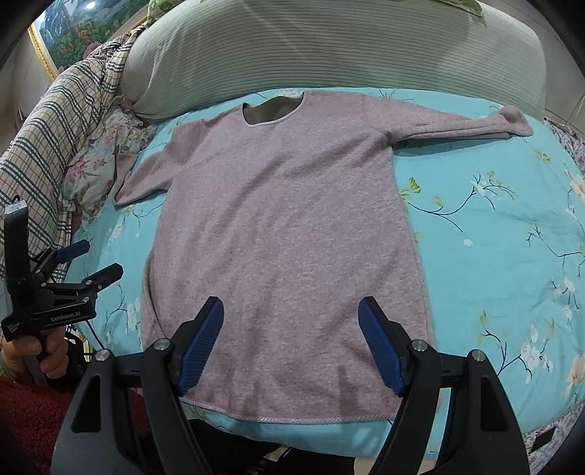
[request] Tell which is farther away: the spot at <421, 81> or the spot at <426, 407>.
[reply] the spot at <421, 81>
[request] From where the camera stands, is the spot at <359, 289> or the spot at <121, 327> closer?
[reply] the spot at <359, 289>
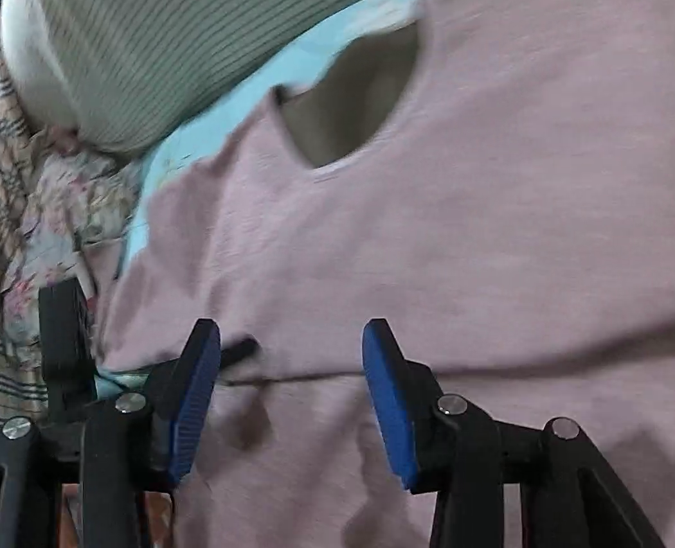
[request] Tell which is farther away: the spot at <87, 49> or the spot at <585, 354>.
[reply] the spot at <87, 49>
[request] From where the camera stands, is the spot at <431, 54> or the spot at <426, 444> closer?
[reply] the spot at <426, 444>
